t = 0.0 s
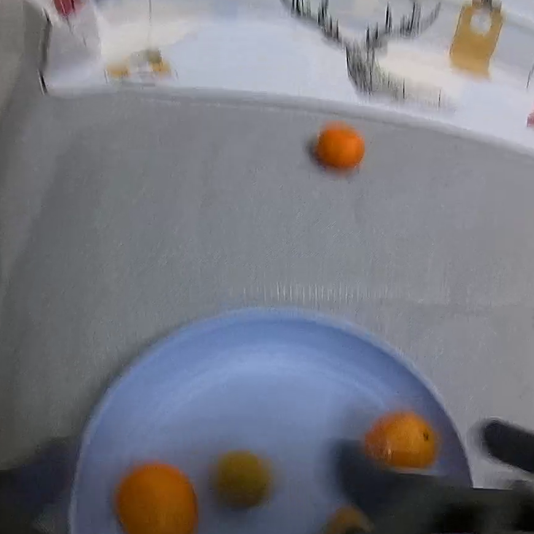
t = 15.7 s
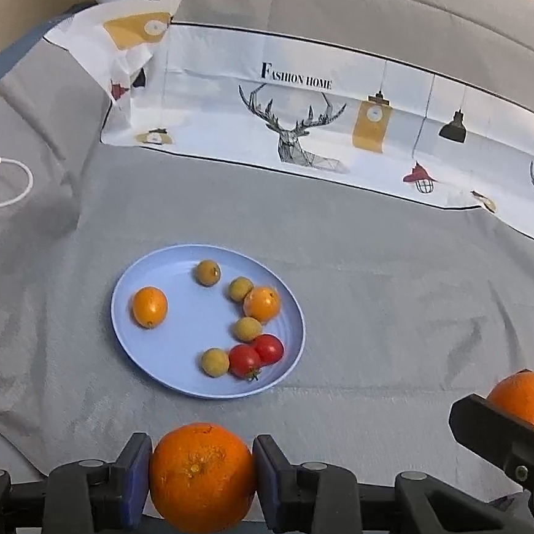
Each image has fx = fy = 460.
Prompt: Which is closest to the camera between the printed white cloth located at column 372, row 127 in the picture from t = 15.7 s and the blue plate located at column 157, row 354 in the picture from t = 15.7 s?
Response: That would be the blue plate.

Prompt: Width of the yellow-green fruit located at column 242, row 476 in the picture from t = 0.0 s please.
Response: Around 2.8 cm across.

